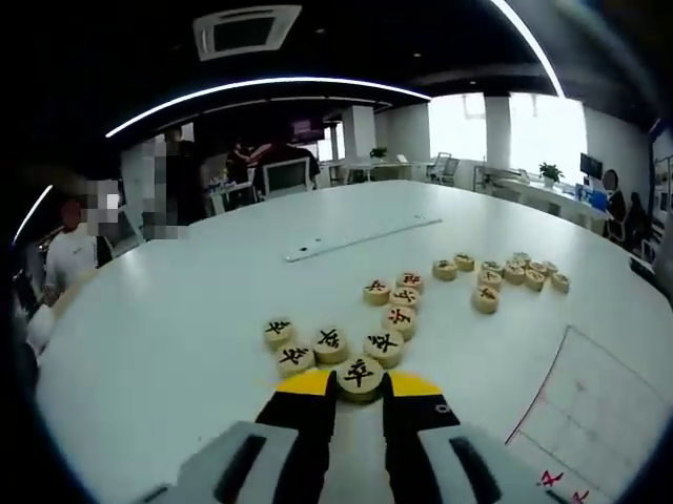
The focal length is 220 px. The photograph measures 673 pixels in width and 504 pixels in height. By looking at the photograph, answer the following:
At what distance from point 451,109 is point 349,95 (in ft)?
8.32

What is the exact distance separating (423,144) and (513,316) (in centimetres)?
602.3

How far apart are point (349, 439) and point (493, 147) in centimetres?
519.1

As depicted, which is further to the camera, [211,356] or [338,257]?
[338,257]

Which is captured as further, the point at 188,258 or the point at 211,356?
the point at 188,258

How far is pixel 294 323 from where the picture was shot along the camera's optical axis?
17.6 cm

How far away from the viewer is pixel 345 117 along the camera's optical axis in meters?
5.47

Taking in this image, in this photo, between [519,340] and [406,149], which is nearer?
[519,340]

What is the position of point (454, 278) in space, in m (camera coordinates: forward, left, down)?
(0.215, -0.109, 0.010)

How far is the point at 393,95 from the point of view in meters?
4.37

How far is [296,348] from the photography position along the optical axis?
0.14 meters

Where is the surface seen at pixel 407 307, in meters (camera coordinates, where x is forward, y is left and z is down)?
(0.170, -0.044, 0.030)

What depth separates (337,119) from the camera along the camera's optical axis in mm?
5777

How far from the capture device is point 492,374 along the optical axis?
111 millimetres

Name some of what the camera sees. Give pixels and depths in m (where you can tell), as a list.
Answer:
- long thin strip (363, 242): 0.323 m
- white table (189, 305): 0.204 m
- chessboard sheet (591, 410)

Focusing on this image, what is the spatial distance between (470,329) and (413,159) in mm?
6179

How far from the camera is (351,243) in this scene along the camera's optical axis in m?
0.32

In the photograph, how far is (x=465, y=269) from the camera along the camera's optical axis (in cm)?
22.5
